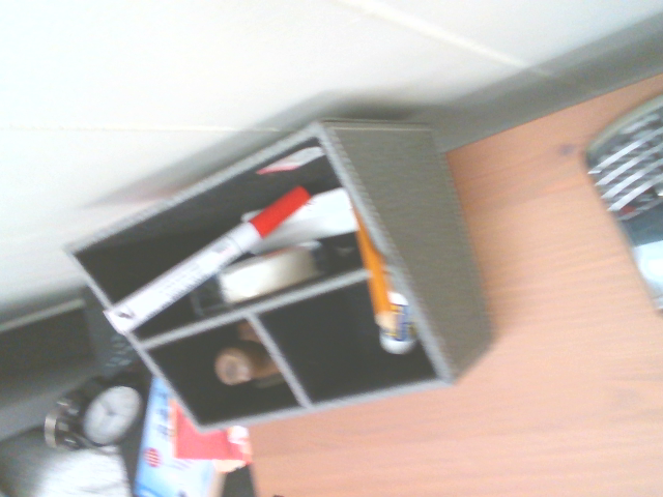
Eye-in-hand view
range to pixel (582, 469) (cm) = 34.2
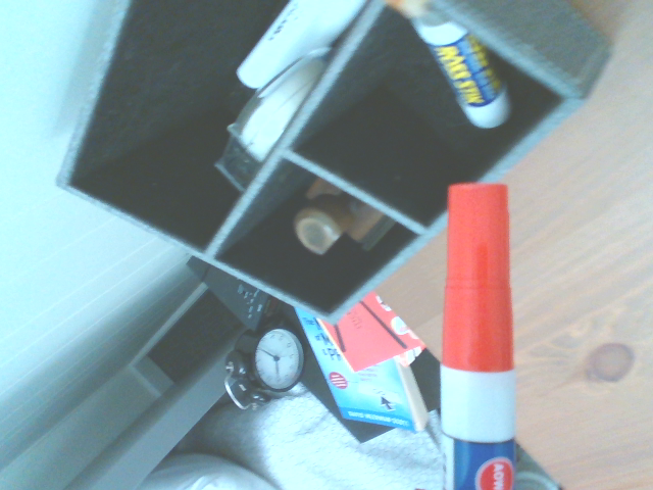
range to pixel (57, 89) (cm) = 29.0
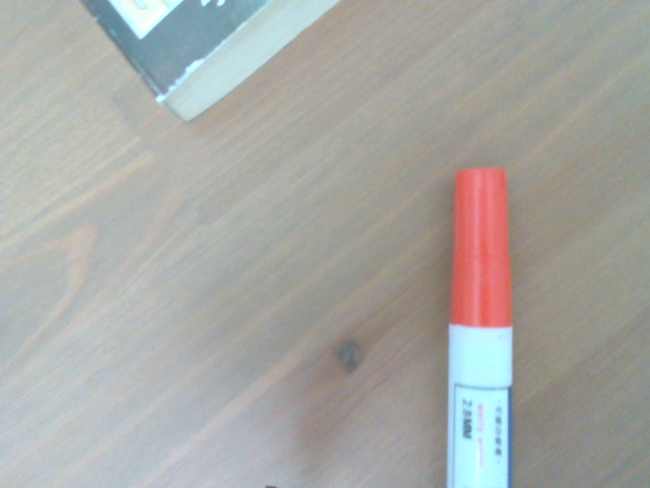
range to the dark-covered book at (203, 50) (cm) = 14.6
